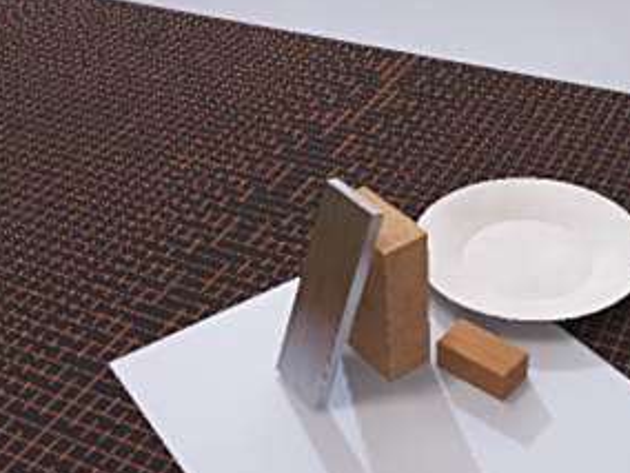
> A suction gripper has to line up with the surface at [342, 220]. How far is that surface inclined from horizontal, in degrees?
68
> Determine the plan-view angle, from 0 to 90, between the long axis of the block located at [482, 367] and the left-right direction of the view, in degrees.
43
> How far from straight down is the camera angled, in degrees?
54
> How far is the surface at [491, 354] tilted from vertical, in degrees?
89
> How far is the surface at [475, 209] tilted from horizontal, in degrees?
22
